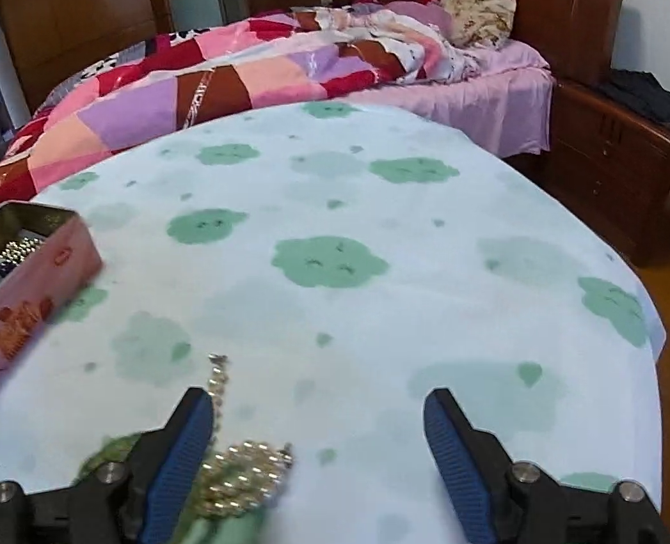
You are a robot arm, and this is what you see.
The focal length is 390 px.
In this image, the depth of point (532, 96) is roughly forty-three inches.
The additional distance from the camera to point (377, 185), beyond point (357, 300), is three inches.
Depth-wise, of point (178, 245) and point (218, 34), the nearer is point (178, 245).
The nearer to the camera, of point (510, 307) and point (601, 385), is point (601, 385).
